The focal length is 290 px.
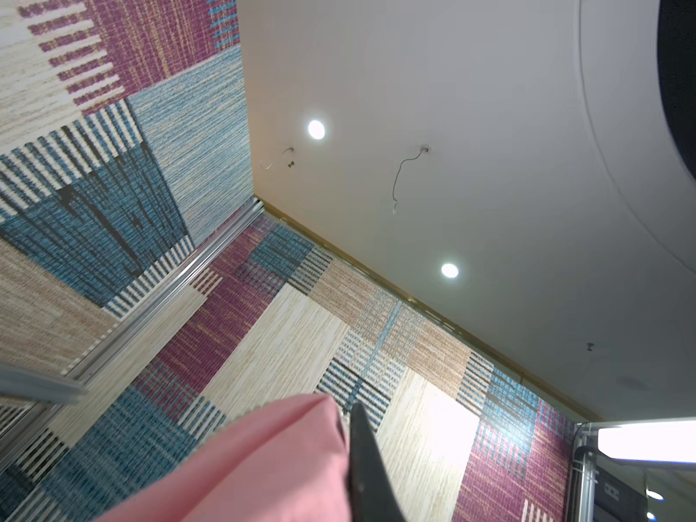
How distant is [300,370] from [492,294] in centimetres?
196.7

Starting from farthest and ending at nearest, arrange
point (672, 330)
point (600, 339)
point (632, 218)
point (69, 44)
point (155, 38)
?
point (600, 339), point (672, 330), point (632, 218), point (155, 38), point (69, 44)

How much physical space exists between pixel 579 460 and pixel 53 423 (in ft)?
3.674

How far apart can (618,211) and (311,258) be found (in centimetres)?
152.1

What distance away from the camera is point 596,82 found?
3.708 feet

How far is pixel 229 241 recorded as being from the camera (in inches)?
31.62

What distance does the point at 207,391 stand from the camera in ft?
2.077

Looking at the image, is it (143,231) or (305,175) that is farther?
(305,175)

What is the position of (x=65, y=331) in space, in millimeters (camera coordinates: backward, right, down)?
(-527, -516, 121)

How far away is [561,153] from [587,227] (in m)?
0.430

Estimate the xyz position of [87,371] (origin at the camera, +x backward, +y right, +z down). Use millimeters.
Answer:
(-590, -531, 211)

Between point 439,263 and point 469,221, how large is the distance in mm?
501

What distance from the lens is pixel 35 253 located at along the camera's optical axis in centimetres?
40.9

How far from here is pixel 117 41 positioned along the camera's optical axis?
1.150ft

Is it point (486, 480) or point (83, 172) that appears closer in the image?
point (83, 172)

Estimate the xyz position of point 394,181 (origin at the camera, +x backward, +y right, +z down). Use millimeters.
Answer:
(-1974, 313, -511)

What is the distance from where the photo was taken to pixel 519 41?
1.160 m

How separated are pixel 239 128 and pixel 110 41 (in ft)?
0.944

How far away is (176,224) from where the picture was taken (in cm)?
62.1

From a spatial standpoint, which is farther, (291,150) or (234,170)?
(291,150)

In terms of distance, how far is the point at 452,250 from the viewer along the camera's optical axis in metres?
2.139

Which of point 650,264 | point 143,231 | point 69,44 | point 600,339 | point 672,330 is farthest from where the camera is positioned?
point 600,339

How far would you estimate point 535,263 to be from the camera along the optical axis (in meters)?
1.844
